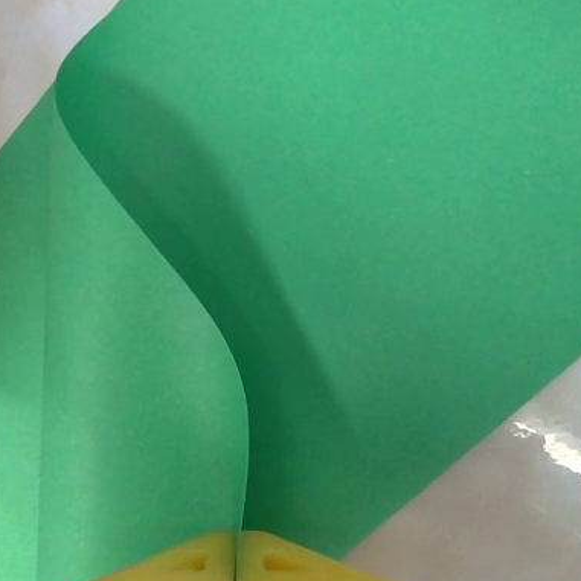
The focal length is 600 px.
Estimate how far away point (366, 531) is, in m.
0.099
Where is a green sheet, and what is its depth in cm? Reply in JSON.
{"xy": [314, 212], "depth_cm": 9.7}
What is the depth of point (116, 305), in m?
0.101
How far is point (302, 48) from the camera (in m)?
0.096
